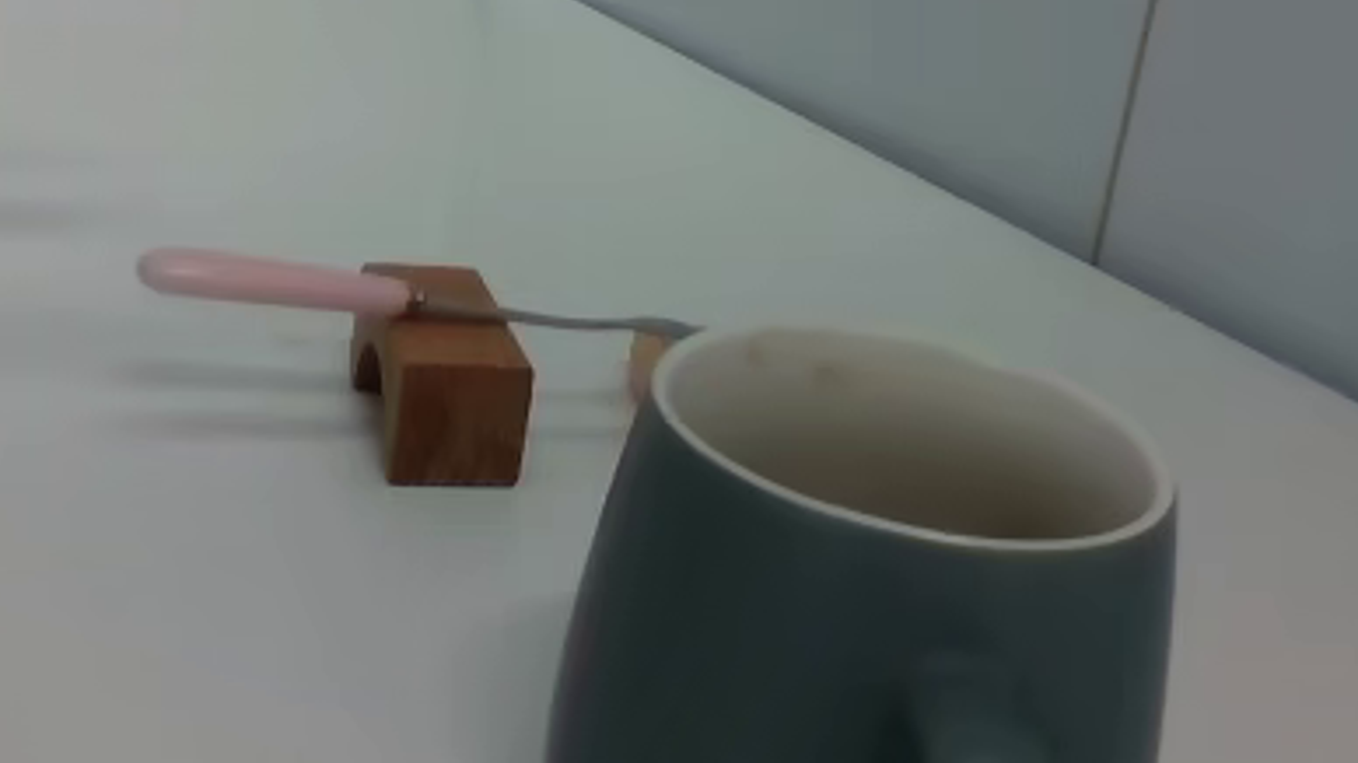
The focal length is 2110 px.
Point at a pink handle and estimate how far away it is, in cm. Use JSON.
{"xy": [201, 274], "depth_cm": 46.2}
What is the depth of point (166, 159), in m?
0.650
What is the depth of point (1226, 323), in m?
0.659
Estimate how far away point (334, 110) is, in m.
0.728
